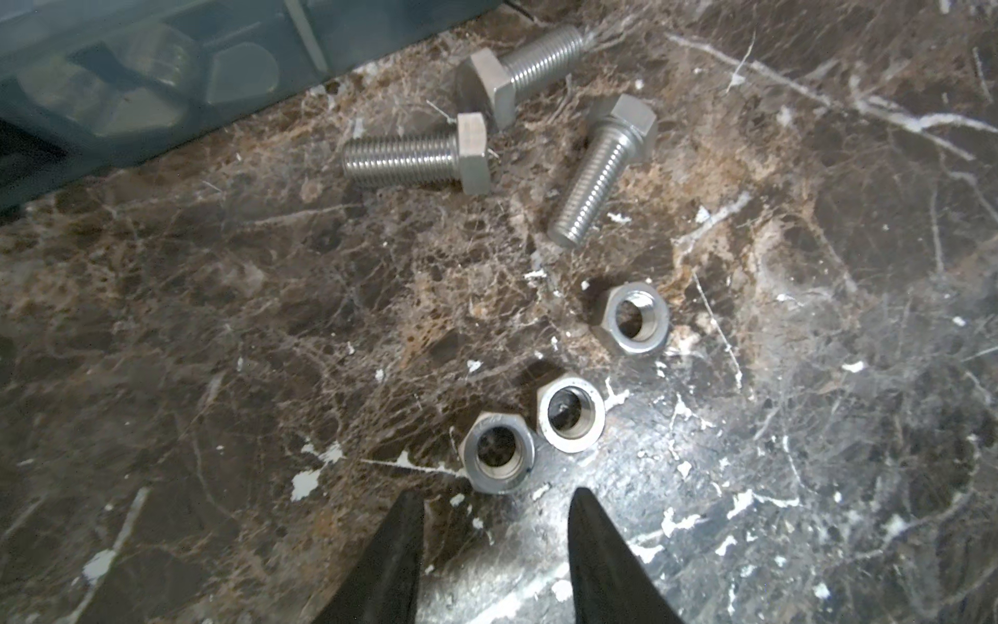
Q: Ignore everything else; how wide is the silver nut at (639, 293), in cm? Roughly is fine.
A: 3 centimeters
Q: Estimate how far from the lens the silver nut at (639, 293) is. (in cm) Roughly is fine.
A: 13 centimeters
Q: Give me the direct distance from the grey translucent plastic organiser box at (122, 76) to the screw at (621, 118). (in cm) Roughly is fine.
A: 15 centimeters
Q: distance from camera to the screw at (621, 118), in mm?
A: 120 millimeters
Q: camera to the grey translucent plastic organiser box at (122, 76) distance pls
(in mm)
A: 93 millimeters
